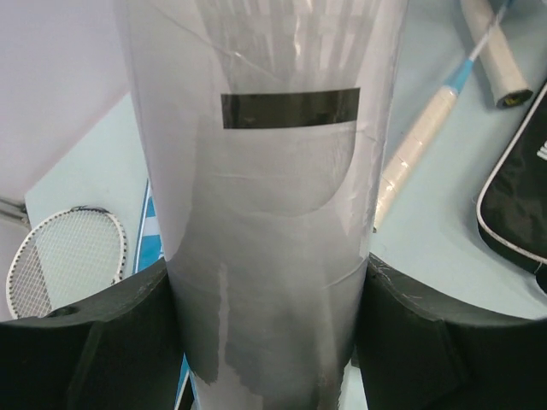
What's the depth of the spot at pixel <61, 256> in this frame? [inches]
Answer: 20.7 inches or so.
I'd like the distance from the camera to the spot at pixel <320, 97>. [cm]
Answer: Maybe 6.3 centimeters.
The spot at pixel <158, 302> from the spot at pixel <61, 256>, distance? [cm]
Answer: Somewhere around 53.5 centimeters.
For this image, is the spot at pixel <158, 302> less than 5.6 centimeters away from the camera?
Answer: No
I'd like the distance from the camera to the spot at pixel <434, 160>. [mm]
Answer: That's 348 millimeters.
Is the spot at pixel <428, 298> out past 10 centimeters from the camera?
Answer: No
